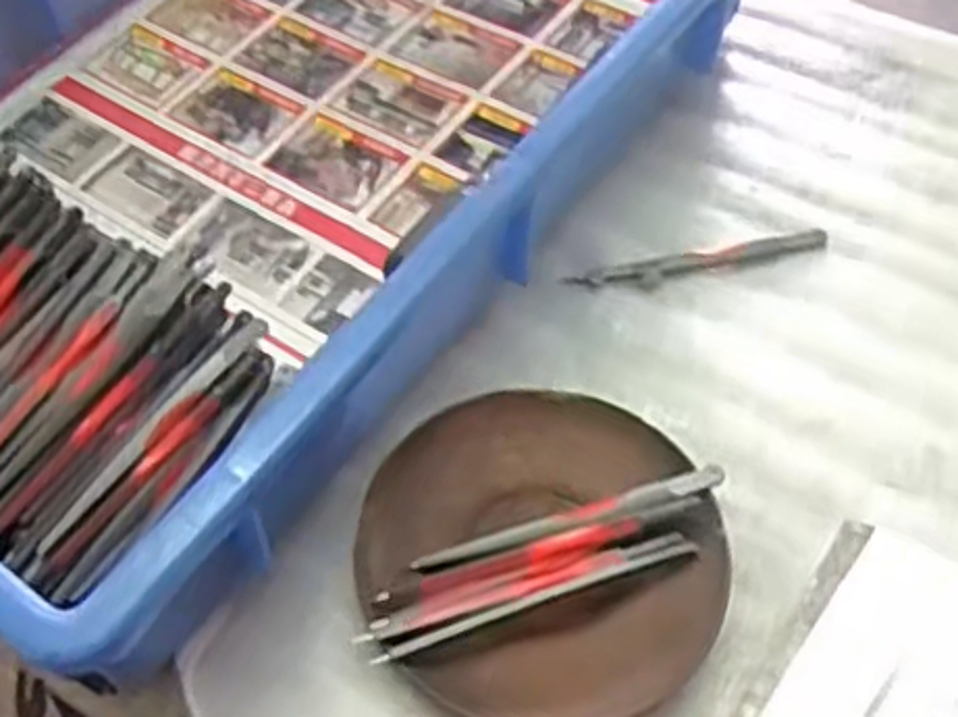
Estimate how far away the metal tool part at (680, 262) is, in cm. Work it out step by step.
Edge pixels: (567, 283), (827, 235)
Physical span: about 10.4 cm
Span in the image = sqrt((827 - 567)^2 + (283 - 235)^2) = 264 px
Focal length: about 1170 px
Depth = focal length * physical span / span in the image = 1170 * 10.4 / 264 = 46.1 cm
